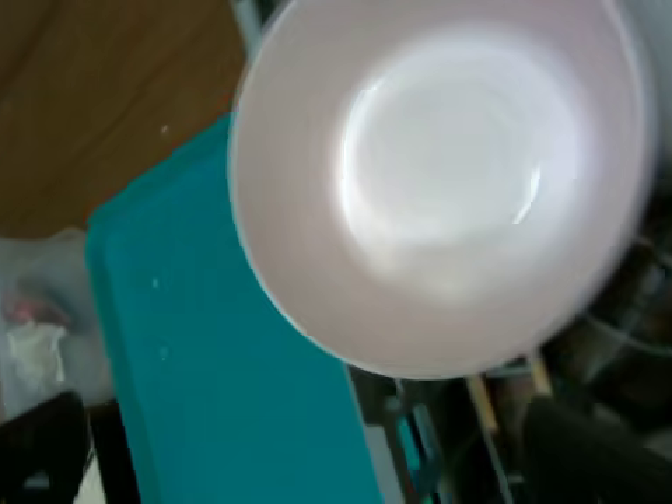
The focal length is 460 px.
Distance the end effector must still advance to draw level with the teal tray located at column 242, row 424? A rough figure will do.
0.20 m.
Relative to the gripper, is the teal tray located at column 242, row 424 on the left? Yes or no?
Yes.
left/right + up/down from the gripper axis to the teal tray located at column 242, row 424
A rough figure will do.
Left 0.05 m / down 0.20 m.
